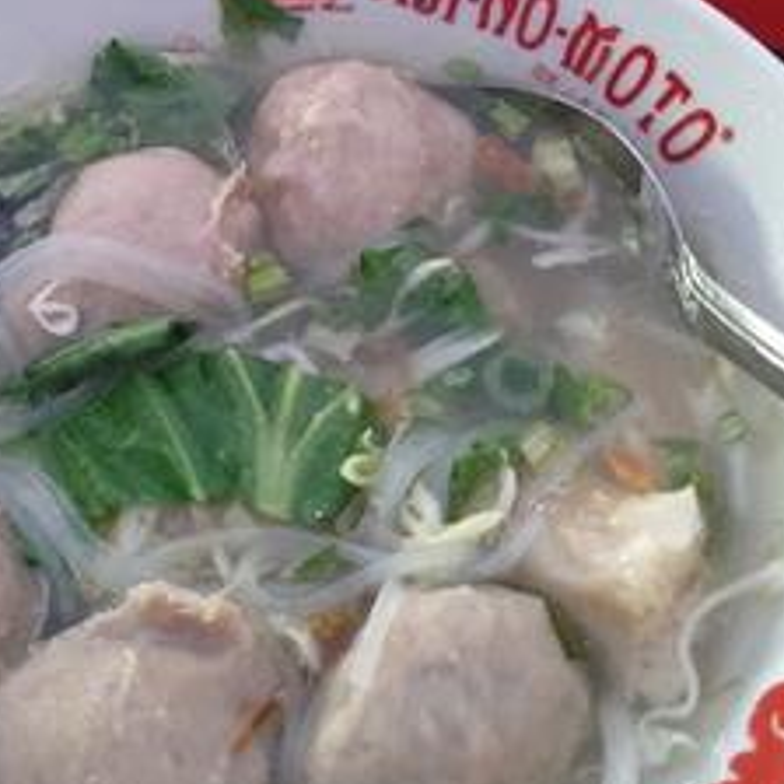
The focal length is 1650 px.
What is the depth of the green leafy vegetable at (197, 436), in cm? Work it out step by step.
Edge pixels: (28, 438), (362, 436)
True size ≈ 5.3 cm
Size in pixels = √((362 − 28)² + (438 − 436)²) = 334 px
Distance from the camera = focal length × true size / size in pixels = 1650 × 5.3 / 334 = 26.2 cm
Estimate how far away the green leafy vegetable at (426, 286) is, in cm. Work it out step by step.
Edge pixels: (352, 286), (477, 286)
True size ≈ 2.1 cm
Size in pixels = 477 − 352 = 125 px
Distance from the camera = focal length × true size / size in pixels = 1650 × 2.1 / 125 = 27.7 cm
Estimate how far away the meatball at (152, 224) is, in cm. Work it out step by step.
Edge pixels: (5, 309), (260, 227)
True size ≈ 4.5 cm
Size in pixels = √((260 − 5)² + (309 − 227)²) = 268 px
Distance from the camera = focal length × true size / size in pixels = 1650 × 4.5 / 268 = 27.7 cm
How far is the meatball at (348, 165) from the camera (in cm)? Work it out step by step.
Edge pixels: (248, 163), (475, 163)
True size ≈ 3.9 cm
Size in pixels = 475 − 248 = 227 px
Distance from the camera = focal length × true size / size in pixels = 1650 × 3.9 / 227 = 28.3 cm
